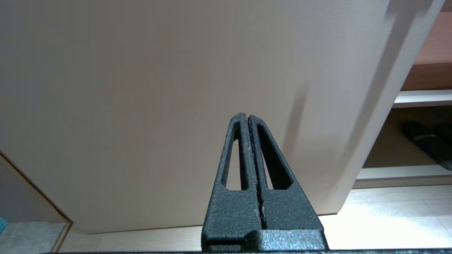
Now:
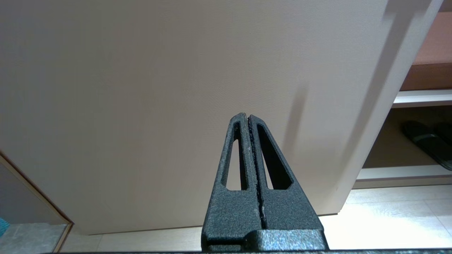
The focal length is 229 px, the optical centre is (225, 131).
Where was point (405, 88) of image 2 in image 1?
[406, 88]
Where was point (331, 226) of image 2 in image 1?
[330, 226]
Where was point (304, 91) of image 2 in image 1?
[305, 91]
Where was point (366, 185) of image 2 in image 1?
[365, 184]
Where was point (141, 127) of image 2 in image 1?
[141, 126]
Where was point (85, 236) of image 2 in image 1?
[85, 235]
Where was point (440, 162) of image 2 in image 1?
[439, 162]
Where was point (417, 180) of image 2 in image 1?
[417, 180]
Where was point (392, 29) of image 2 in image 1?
[394, 29]
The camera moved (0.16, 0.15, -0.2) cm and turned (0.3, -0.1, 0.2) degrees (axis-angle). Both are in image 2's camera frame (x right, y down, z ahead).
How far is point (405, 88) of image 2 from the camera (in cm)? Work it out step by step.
Match in image 1: (406, 88)
Lens distortion: small
Without the rotation = (406, 88) rotated by (-0.3, 0.1, -0.2) degrees = (406, 89)
Parallax in x = 406 - 405 = 1 px, too small to triangulate
Depth ≈ 66.0 cm
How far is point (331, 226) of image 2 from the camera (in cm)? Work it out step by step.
Match in image 1: (330, 226)
Lens distortion: small
Without the rotation = (330, 226) rotated by (-0.3, 0.1, -0.2) degrees = (331, 227)
Parallax in y = 227 - 226 = 1 px, too small to triangulate
Depth ≈ 80.0 cm
